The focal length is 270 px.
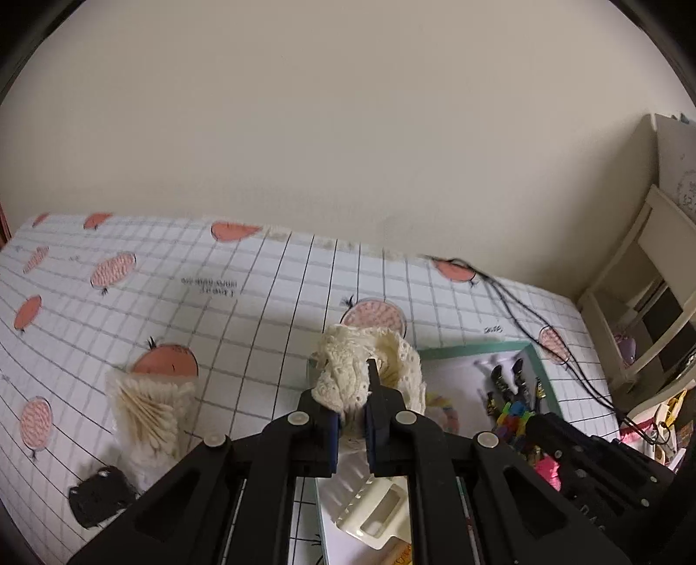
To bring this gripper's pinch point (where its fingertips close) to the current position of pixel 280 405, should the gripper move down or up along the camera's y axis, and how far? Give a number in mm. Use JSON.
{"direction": "down", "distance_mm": 47}

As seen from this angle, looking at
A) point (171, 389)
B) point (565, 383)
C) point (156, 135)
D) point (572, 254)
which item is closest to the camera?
point (171, 389)

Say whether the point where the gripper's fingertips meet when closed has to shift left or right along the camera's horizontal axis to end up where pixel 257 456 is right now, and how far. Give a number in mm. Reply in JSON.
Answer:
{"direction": "left", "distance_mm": 23}

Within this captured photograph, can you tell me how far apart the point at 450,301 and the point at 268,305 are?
20.1 cm

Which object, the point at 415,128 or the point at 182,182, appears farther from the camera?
the point at 182,182

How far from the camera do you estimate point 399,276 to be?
0.306 meters

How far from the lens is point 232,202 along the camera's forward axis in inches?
13.88

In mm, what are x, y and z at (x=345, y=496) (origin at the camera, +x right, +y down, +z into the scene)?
(-1, 136, 146)

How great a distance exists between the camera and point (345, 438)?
87mm

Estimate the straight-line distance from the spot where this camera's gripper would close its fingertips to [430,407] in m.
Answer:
0.104

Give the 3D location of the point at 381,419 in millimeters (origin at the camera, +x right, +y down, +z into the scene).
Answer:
(11, 38, 77)

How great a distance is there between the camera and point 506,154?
0.898ft

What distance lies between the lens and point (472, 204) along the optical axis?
0.334 meters

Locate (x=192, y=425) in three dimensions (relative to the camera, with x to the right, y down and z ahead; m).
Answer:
(-0.116, 0.096, 0.161)

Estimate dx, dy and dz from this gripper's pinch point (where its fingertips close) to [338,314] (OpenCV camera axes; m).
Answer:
(-0.007, -0.018, 0.126)

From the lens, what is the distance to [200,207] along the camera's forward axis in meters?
0.357

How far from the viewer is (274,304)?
25.1 centimetres

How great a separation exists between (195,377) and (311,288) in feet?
0.472

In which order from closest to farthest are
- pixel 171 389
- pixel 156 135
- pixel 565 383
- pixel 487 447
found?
pixel 487 447
pixel 171 389
pixel 565 383
pixel 156 135

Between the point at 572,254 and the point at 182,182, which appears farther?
the point at 572,254

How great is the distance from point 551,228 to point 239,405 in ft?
1.603

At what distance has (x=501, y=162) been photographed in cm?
28.4

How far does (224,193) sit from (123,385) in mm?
301

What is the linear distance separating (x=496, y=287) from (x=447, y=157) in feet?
0.616

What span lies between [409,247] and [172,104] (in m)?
0.424

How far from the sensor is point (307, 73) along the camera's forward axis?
23.1 centimetres

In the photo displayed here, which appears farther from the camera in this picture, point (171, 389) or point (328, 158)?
point (328, 158)
